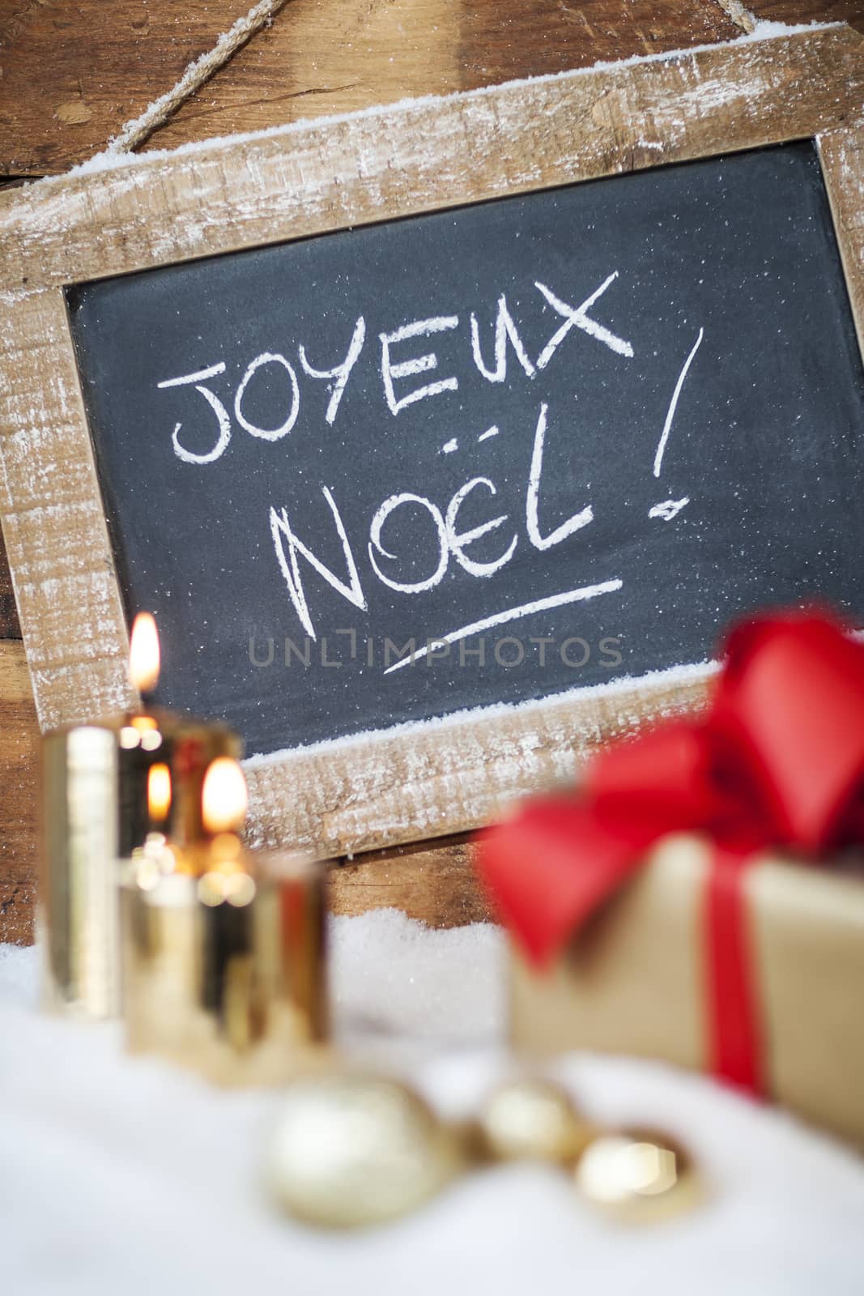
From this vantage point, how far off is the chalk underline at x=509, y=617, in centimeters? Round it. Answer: About 54 centimeters.
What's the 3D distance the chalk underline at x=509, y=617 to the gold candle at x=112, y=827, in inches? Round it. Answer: About 7 inches.
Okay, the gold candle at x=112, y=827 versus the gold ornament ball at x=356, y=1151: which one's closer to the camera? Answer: The gold ornament ball.
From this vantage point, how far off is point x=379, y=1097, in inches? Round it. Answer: About 13 inches.
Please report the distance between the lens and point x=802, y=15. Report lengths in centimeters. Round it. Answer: About 54 centimeters.
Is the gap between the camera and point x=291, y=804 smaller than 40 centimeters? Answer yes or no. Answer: No.
